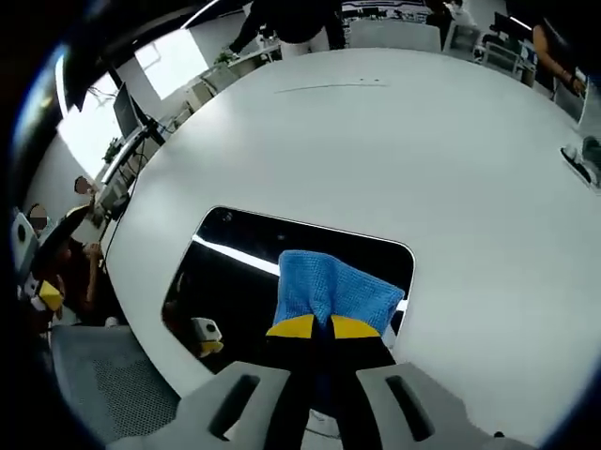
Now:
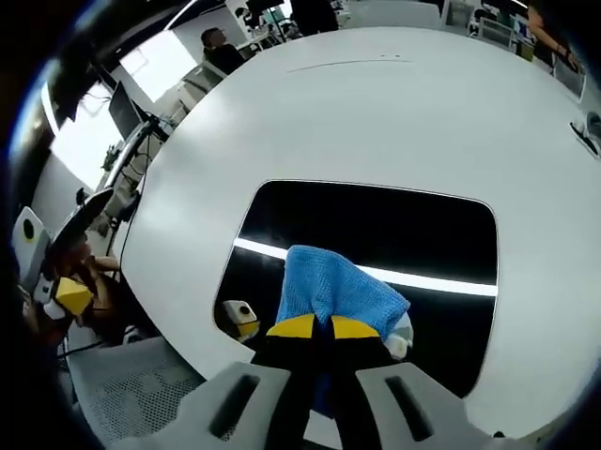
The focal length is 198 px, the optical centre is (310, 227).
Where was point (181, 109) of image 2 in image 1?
[187, 110]
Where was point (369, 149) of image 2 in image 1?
[307, 181]
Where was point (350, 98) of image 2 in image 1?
[312, 126]
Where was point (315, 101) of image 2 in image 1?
[282, 128]
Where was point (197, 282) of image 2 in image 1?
[159, 282]
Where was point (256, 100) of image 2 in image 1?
[238, 121]
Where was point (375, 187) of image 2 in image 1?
[298, 219]
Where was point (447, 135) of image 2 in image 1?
[395, 166]
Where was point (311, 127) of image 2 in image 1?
[268, 155]
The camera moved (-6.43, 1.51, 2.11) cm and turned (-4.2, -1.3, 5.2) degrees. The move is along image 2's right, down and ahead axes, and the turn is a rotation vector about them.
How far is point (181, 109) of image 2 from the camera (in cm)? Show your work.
Same point in image 1: (187, 110)
Lens distortion: too large to triangulate
Depth by eye ≈ 314.4 cm
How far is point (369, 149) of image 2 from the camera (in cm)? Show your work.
Same point in image 1: (307, 181)
Lens distortion: too large to triangulate
Depth by eye ≈ 18.6 cm
